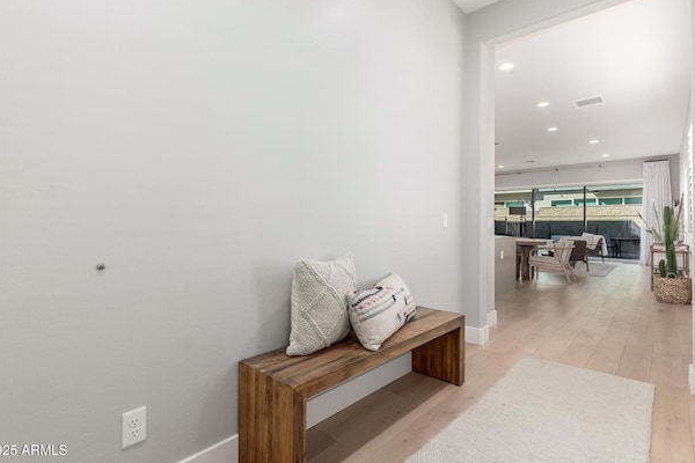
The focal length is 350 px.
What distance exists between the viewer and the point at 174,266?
1.27 metres

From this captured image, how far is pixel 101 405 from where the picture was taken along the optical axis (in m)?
1.13

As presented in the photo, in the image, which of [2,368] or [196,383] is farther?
[196,383]

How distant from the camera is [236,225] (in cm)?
145

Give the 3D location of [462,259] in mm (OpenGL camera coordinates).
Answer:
(1000, -245, -3029)

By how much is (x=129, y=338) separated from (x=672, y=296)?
581cm

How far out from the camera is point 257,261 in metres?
1.52

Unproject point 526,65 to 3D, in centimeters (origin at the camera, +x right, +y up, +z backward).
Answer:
(199, 184, -382)

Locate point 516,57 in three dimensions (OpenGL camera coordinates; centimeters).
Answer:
(178, 184, -365)

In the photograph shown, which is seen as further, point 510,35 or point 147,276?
point 510,35

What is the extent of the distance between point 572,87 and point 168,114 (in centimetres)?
488

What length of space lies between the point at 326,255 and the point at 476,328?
5.79 feet

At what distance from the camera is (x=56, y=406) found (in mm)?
1050

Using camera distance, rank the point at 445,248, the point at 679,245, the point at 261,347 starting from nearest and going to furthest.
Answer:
the point at 261,347, the point at 445,248, the point at 679,245

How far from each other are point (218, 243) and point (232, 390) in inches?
23.8

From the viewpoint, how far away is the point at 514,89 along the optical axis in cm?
451

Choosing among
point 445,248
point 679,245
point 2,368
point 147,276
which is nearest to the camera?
point 2,368

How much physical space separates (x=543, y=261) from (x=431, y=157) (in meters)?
4.60

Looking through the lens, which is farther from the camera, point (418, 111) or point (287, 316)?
point (418, 111)

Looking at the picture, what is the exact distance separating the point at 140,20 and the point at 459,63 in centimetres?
253

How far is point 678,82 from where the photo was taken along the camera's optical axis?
164 inches

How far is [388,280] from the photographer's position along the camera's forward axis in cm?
199

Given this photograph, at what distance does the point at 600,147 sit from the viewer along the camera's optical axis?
7682 millimetres
